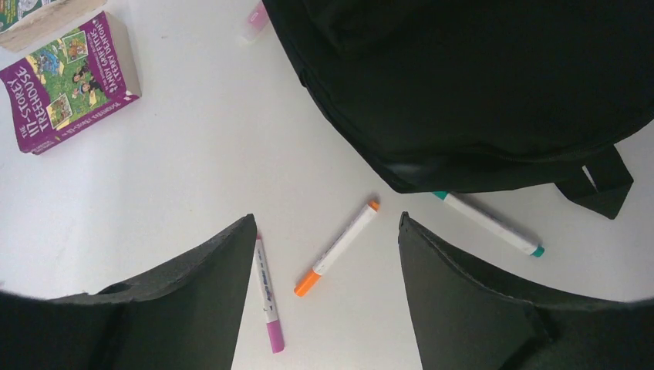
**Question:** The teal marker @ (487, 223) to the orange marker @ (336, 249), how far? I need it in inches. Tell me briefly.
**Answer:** The Euclidean distance from the teal marker @ (487, 223) to the orange marker @ (336, 249) measures 5.6 inches.

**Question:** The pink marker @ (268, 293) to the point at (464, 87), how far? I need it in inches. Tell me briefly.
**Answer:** The Euclidean distance from the pink marker @ (268, 293) to the point at (464, 87) measures 10.9 inches.

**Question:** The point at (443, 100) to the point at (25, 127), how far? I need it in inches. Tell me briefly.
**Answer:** The Euclidean distance from the point at (443, 100) to the point at (25, 127) measures 22.2 inches.

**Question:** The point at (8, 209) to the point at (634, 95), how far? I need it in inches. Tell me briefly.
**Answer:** The Euclidean distance from the point at (8, 209) to the point at (634, 95) measures 29.4 inches.

